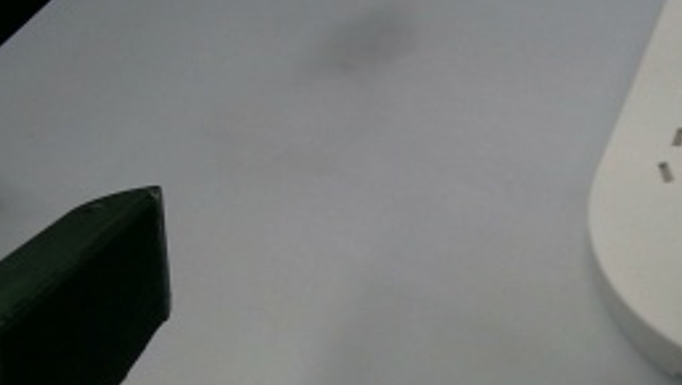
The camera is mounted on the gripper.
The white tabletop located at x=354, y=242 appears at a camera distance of 25.1 cm.
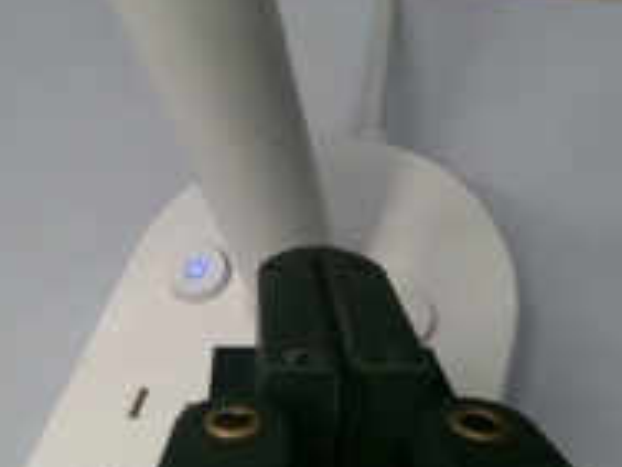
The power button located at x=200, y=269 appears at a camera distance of 18.4 cm.
